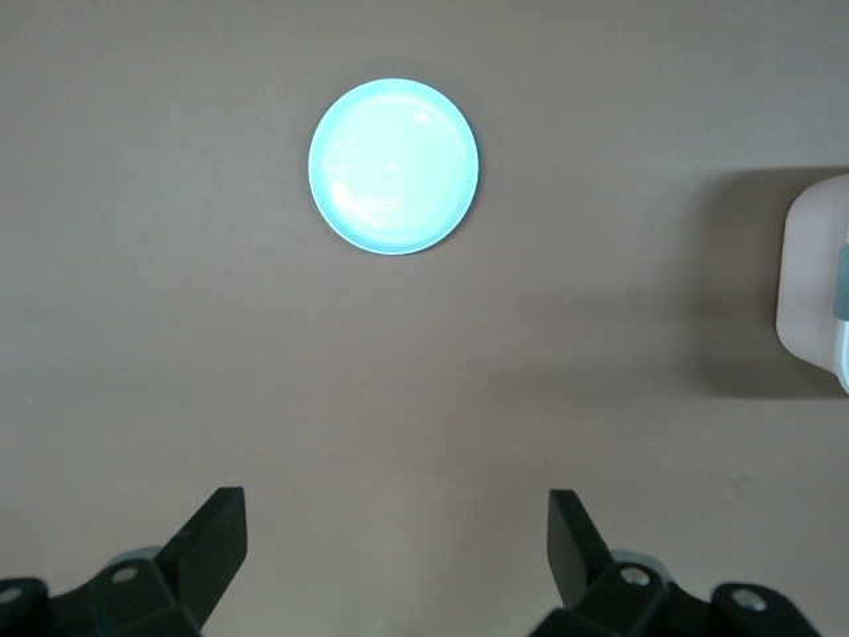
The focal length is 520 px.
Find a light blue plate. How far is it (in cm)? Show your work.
Pixel: (393, 151)
Opposite edges: (393, 78), (393, 254)
Apparent span = 254 - 78 = 176 px
True span ≈ 18.6 cm
Depth = focal length * true span / apparent span = 520 * 18.6 / 176 = 55.0 cm
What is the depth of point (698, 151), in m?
0.55
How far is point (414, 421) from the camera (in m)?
0.62
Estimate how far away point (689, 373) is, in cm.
59.3
